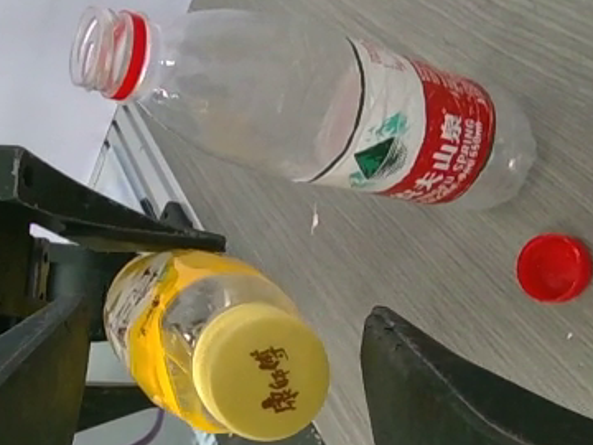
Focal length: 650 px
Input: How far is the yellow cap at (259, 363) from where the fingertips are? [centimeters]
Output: 1.5 cm
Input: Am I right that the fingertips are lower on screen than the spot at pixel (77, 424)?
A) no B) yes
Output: A
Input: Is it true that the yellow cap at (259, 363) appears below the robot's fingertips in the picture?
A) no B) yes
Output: B
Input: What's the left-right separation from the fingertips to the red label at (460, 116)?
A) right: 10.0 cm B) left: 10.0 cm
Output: A
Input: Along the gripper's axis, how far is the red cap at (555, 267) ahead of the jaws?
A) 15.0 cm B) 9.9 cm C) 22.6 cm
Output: B
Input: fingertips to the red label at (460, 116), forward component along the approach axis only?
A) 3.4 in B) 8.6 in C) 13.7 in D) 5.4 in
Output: D
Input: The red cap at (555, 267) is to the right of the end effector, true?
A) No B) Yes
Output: B
